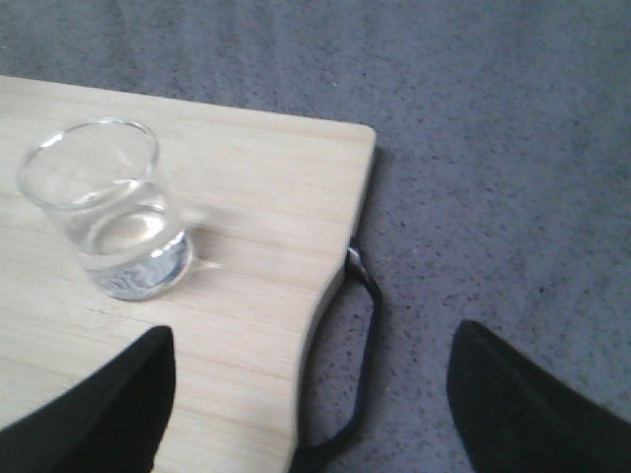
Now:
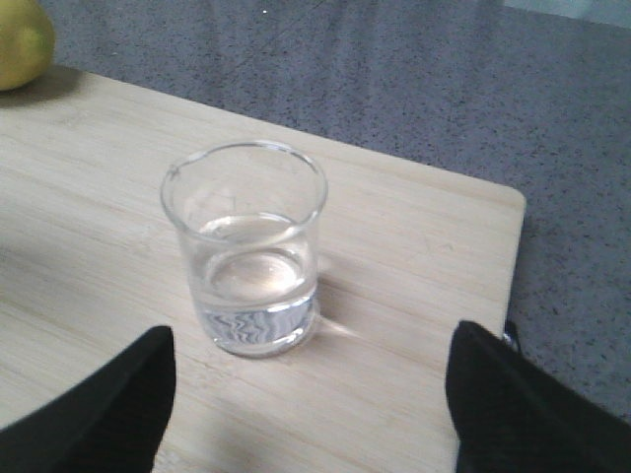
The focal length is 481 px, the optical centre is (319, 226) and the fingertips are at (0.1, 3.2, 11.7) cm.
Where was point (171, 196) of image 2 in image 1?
[27, 180]
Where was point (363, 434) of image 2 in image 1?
[230, 341]
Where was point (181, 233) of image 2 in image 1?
[45, 209]
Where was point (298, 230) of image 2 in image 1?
[141, 183]
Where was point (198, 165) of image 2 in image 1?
[52, 149]
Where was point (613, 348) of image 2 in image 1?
[446, 246]
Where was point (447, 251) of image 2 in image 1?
[305, 188]
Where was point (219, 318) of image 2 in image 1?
[103, 273]
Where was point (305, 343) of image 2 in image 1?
[184, 282]
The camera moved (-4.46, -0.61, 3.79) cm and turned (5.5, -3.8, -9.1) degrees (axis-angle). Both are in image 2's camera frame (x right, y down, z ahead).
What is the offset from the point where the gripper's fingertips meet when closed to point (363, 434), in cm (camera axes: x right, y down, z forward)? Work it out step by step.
Match in image 1: (230, 341)
Lens distortion: small
With the camera's turn undone = (230, 341) rotated by (-5.5, 3.8, 9.1) degrees = (240, 376)
Shift in x = 240 - 363 = -123 px
Pixels from centre = 240 - 319 = -79 px
Depth = (focal length · move right - pixels from centre · move ahead) / shift = (481 · (-4.46) - (-79) · 3.79) / (-123) = (-2145.26 - (-299.41)) / (-123) = -1845.85 / (-123) = 15.0 cm
Right of the camera = (x - centre x) · depth / focal length = (363 - 319) · 15.0 / 481 = 1.4 cm
Down from the camera = (y - centre y) · depth / focal length = (434 - 226) · 15.0 / 481 = 6.5 cm
From the fingertips = (right, down, depth) - fingertips = (1.4, 6.5, 15.0) - (0.1, 3.2, 11.7) = (1.3, 3.3, 3.3) cm
If I closed now, would that point be between the fingertips? no
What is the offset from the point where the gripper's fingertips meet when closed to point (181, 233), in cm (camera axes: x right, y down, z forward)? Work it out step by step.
Match in image 1: (45, 209)
Lens distortion: small
With the camera's turn undone = (45, 209) rotated by (-5.5, 3.8, 9.1) degrees = (89, 216)
Shift in x = 89 - 181 = -92 px
Pixels from centre = 89 - 319 = -230 px
Depth = (focal length · move right - pixels from centre · move ahead) / shift = (481 · (-4.46) - (-230) · 3.79) / (-92) = (-2145.26 - (-871.7)) / (-92) = -1273.56 / (-92) = 13.8 cm
Right of the camera = (x - centre x) · depth / focal length = (181 - 319) · 13.8 / 481 = -4.0 cm
Down from the camera = (y - centre y) · depth / focal length = (233 - 226) · 13.8 / 481 = 0.2 cm
From the fingertips = (right, down, depth) - fingertips = (-4.0, 0.2, 13.8) - (0.1, 3.2, 11.7) = (-4.1, -3.0, 2.1) cm
If I closed now, would that point be between the fingertips? no
